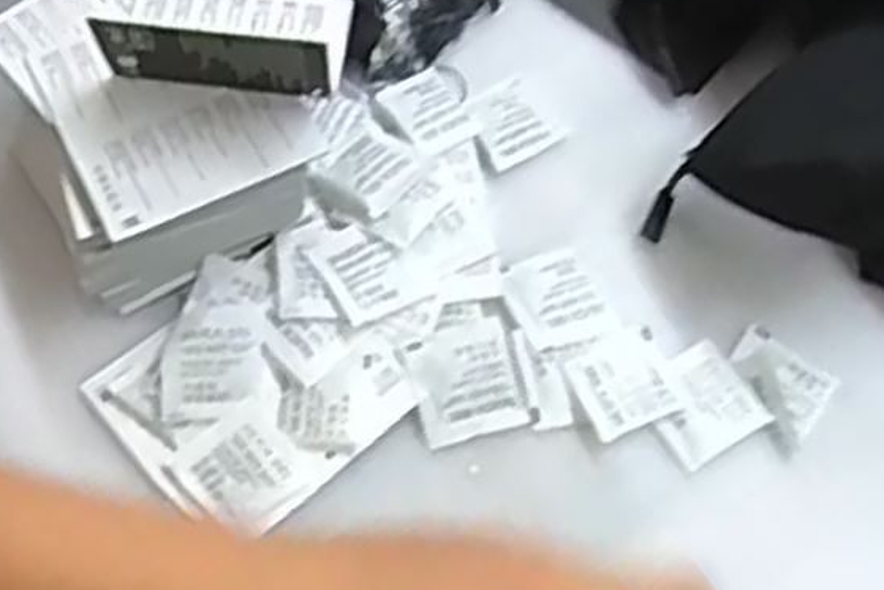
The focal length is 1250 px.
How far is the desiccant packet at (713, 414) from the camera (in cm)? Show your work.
Edge pixels: (669, 359), (731, 449)
Physical size ≈ 4.2 cm
Apparent size = √((731 − 669)² + (449 − 359)²) = 109 px
Distance from the camera = focal length × physical size ÷ apparent size = 1250 × 4.2 ÷ 109 = 48.2 cm
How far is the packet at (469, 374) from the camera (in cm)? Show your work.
Edge pixels: (449, 325), (480, 439)
Physical size ≈ 4.5 cm
Apparent size = √((480 − 449)² + (439 − 325)²) = 118 px
Distance from the camera = focal length × physical size ÷ apparent size = 1250 × 4.5 ÷ 118 = 47.7 cm
